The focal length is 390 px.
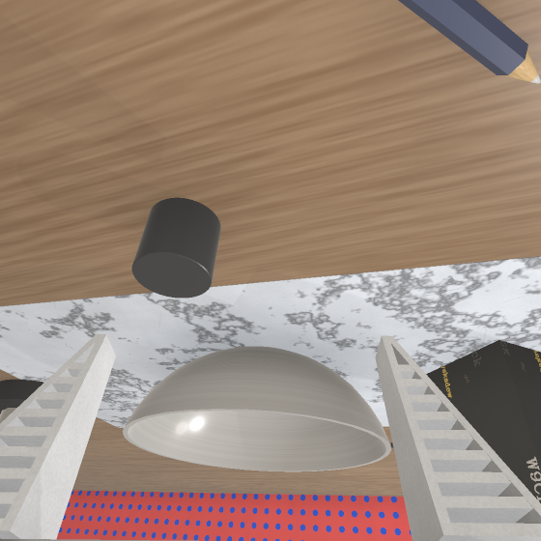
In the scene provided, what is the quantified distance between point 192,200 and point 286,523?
93.1cm

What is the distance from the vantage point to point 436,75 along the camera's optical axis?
0.11 metres

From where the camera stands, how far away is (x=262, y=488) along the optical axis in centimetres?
83.9

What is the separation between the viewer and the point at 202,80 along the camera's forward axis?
115mm

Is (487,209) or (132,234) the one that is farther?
(132,234)

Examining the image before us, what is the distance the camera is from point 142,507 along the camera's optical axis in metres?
0.99

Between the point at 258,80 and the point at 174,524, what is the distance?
3.581 feet

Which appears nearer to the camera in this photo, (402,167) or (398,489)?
(402,167)

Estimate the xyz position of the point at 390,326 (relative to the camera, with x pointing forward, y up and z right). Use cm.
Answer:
(22.9, -3.3, 7.1)

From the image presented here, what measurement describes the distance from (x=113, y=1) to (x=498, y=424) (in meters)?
0.26

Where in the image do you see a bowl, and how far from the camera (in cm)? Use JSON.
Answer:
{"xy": [258, 431], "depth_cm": 33.2}

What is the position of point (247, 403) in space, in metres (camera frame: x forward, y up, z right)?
(0.191, -0.066, -0.011)

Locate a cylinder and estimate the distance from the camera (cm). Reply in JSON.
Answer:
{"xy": [178, 248], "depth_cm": 13.9}

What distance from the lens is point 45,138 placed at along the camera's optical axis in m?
0.14

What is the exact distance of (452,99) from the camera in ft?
0.38

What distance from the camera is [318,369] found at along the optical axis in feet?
0.75

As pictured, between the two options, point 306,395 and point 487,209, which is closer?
point 487,209

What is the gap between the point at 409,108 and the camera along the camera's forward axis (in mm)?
119
